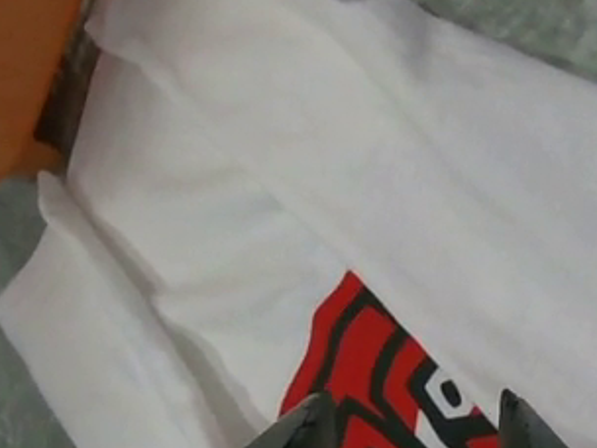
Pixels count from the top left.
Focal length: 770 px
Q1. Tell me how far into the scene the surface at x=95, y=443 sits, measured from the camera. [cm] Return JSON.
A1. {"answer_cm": 40.4}

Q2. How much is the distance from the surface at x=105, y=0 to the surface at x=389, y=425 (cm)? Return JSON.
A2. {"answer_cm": 26.2}

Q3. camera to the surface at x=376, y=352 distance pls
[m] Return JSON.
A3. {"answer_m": 0.273}

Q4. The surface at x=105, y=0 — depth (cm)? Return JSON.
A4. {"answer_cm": 41.5}

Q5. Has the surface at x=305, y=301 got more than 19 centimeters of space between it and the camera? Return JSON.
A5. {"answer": true}

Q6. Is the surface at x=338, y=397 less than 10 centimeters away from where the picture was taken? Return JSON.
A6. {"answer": false}

